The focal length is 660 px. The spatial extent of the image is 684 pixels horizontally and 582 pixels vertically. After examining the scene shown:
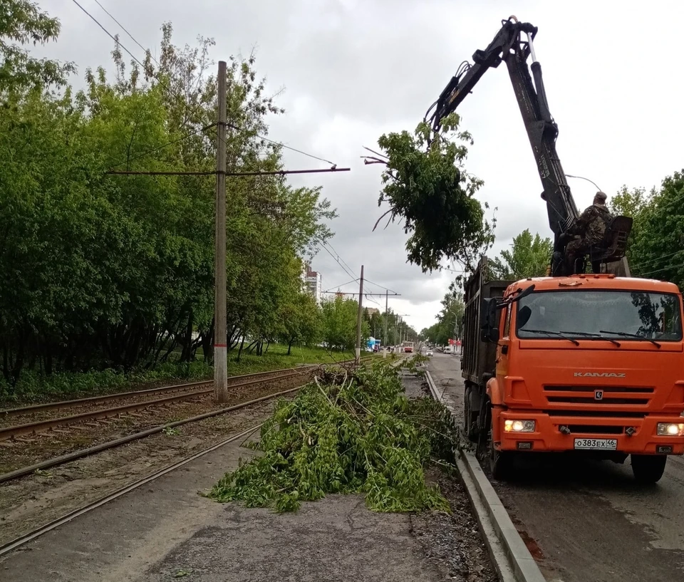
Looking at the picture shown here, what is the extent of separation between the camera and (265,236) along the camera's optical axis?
3005 centimetres

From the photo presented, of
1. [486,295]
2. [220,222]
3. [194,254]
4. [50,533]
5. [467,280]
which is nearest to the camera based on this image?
[50,533]

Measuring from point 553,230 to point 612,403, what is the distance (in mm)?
3879

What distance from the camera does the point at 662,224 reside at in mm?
35312

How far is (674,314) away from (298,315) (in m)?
41.6

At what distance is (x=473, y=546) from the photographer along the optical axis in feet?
20.0

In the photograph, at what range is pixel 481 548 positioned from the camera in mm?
6004

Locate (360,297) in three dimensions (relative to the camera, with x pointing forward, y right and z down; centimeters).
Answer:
(5125, 146, 50)

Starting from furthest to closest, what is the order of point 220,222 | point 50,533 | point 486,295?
point 220,222
point 486,295
point 50,533

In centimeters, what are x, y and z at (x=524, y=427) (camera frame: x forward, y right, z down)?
(786, 216, 162)

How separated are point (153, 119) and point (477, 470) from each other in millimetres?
16678

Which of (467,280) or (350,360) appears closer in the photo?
(350,360)

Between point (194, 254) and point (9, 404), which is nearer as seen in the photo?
point (9, 404)

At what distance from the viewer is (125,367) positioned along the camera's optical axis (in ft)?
89.4

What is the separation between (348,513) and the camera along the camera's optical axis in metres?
7.02

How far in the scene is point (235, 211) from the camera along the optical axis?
1051 inches

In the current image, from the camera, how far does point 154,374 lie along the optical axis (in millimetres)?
26984

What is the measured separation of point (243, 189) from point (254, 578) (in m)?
24.0

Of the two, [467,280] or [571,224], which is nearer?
[571,224]

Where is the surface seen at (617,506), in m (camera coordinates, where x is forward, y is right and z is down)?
(7.59, 3.16, 2.47)

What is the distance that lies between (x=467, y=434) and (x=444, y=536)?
6.16 metres

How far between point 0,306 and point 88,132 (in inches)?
296

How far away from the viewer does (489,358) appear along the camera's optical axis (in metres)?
10.8
